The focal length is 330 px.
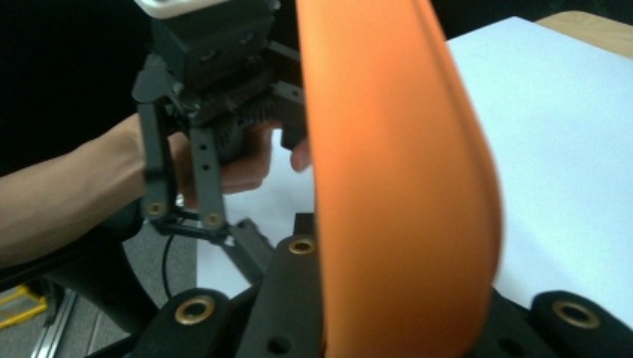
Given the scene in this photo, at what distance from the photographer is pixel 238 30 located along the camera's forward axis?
0.478 feet

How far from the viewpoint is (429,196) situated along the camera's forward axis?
53 millimetres

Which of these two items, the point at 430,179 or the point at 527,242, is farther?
the point at 527,242

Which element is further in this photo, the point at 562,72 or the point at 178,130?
the point at 562,72

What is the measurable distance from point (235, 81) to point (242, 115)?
0.057 ft

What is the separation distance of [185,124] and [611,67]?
438 millimetres

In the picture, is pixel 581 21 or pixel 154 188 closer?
pixel 154 188

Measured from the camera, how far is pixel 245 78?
167mm

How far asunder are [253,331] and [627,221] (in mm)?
293

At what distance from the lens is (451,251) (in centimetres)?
5.2

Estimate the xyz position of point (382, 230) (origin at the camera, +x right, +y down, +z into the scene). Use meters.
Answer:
(0.011, 0.009, 0.053)

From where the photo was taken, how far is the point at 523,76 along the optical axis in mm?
375

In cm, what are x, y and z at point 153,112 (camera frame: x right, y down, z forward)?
(-7.4, -3.0, 14.6)

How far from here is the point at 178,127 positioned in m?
0.15

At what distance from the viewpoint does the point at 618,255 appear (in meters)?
0.22

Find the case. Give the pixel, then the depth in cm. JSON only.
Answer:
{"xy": [396, 179], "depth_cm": 5.3}

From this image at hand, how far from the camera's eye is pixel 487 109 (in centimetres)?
35.2

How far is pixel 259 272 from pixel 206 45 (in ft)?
0.32
